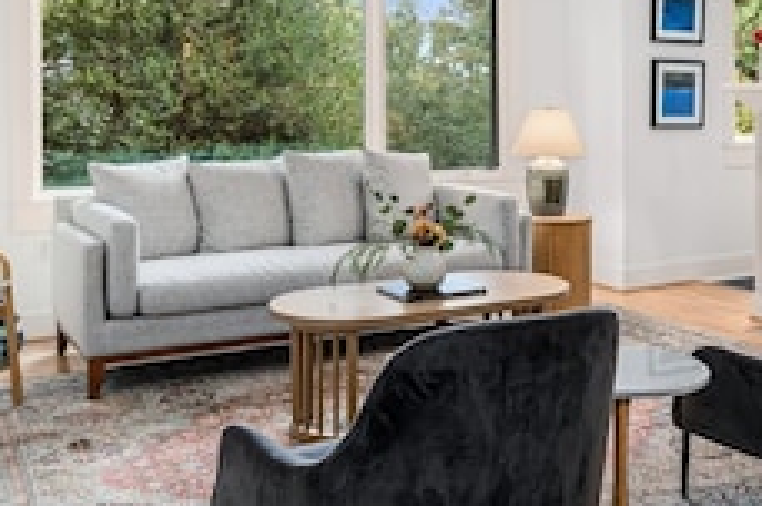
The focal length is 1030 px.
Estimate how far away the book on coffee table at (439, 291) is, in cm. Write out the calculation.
Edge pixels: (380, 293), (485, 283)
Real size ≈ 40.2 cm
Apparent size = √((485 - 380)² + (293 - 283)²) = 105 px
Distance = focal length × real size / apparent size = 1030 × 40.2 / 105 = 394.3 cm
